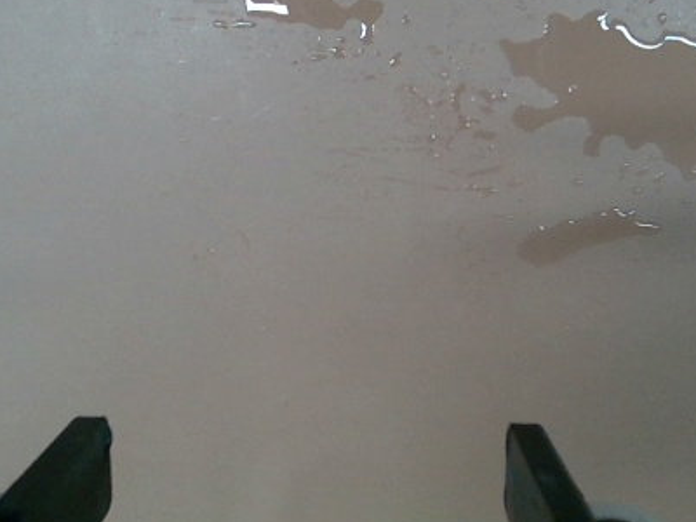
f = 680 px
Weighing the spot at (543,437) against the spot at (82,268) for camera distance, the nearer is the spot at (543,437).
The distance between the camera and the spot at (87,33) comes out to 0.57 metres.
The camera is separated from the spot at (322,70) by 0.57 metres.
